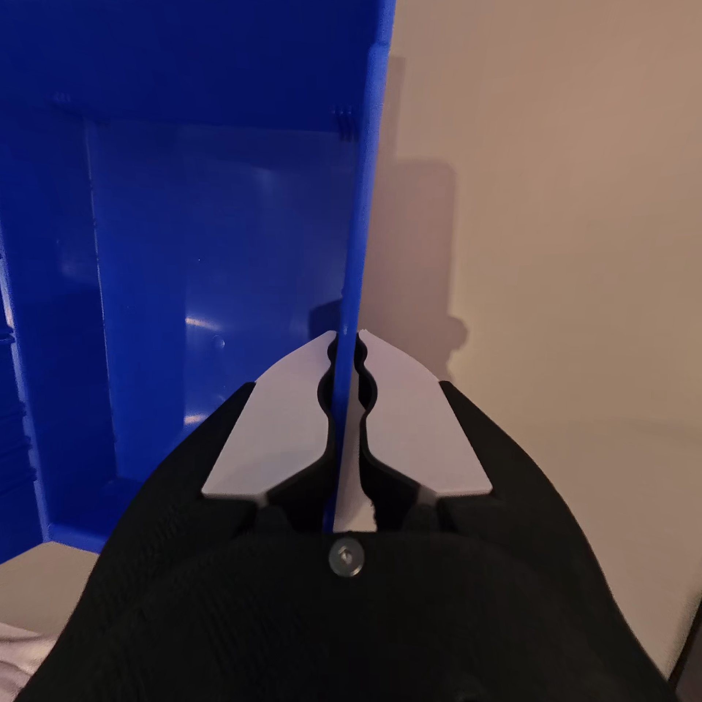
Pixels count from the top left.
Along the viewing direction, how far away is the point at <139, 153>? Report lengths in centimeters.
18 centimeters

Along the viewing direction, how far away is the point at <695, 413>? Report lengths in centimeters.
17 centimeters

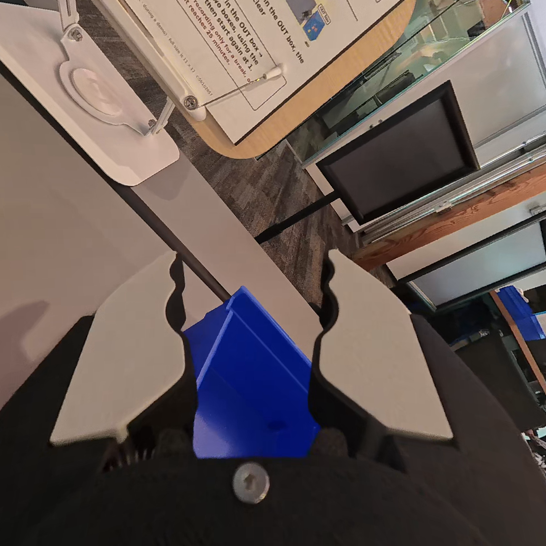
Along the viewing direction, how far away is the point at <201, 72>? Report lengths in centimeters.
27 centimeters

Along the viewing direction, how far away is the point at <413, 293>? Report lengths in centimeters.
80 centimeters

